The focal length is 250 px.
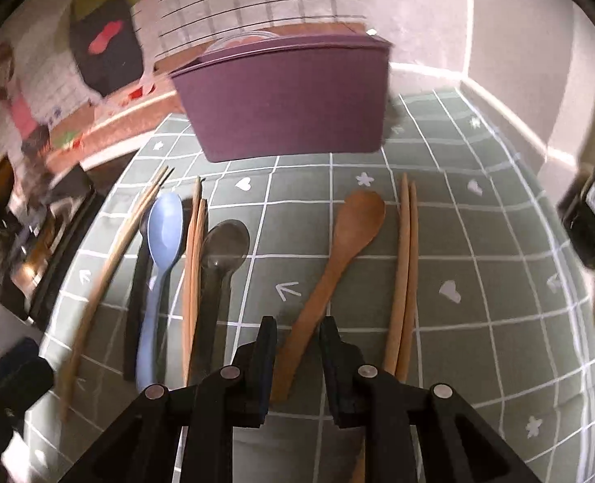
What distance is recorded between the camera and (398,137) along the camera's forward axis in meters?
0.23

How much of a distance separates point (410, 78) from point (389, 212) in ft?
0.80

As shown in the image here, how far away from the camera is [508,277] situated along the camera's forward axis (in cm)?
12.5

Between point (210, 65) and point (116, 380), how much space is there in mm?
240

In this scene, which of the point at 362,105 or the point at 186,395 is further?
the point at 362,105

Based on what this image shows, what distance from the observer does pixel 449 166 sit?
19.3 centimetres

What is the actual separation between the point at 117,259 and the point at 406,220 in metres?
0.23

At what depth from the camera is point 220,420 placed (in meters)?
0.05

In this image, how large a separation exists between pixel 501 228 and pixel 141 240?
0.972 ft

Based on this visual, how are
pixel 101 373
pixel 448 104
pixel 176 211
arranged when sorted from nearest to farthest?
pixel 101 373 → pixel 176 211 → pixel 448 104

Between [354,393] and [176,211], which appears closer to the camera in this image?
[354,393]

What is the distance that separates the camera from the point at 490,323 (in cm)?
11.0

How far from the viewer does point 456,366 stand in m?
0.10

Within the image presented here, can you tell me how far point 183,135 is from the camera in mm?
296

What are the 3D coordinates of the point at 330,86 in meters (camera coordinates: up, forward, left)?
(0.123, 0.170, -0.026)

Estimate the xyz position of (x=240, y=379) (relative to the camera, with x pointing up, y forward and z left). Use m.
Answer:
(-0.044, 0.071, 0.019)

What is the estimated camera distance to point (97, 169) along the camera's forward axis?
1.033 feet

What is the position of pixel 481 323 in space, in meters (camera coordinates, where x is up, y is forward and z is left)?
(-0.046, 0.112, -0.108)

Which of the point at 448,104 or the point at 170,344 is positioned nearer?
the point at 170,344

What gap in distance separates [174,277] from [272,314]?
79 millimetres

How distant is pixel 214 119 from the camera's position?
0.658 feet

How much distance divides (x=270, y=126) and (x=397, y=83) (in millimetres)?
211

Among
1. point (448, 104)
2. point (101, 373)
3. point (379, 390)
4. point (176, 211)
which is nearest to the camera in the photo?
point (379, 390)
